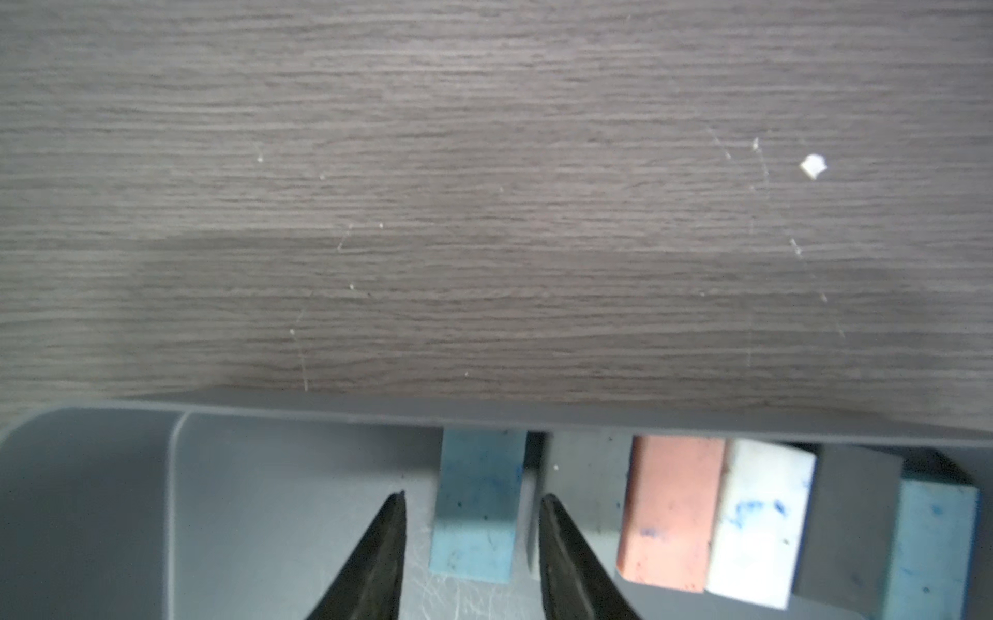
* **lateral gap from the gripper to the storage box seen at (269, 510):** 70 mm to the left
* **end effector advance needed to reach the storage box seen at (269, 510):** 11 mm
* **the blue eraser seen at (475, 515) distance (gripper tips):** 8 mm
